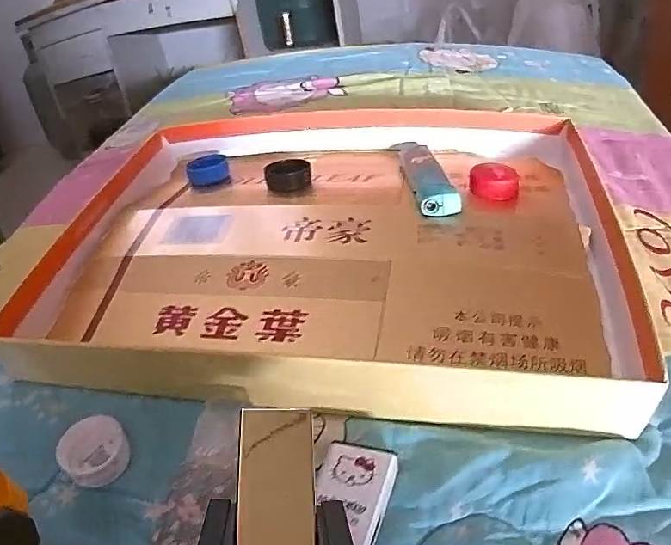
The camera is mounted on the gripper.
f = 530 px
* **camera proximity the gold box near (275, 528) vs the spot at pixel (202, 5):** gold box near (275, 528)
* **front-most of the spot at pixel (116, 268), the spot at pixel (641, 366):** spot at pixel (641, 366)
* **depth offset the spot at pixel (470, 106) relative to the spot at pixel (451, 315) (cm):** 20.4
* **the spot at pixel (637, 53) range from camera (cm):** 128.9
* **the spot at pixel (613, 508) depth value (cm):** 15.5
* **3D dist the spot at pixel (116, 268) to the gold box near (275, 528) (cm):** 22.6
